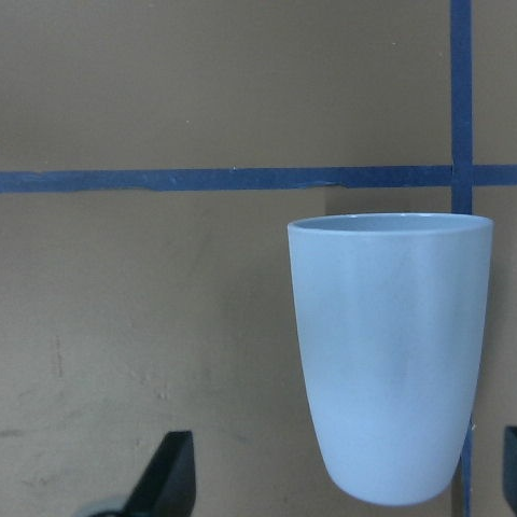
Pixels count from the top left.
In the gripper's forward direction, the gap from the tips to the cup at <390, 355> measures 0.6 in.
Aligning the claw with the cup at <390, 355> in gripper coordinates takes 0.6 in to the right and 0.9 in up.
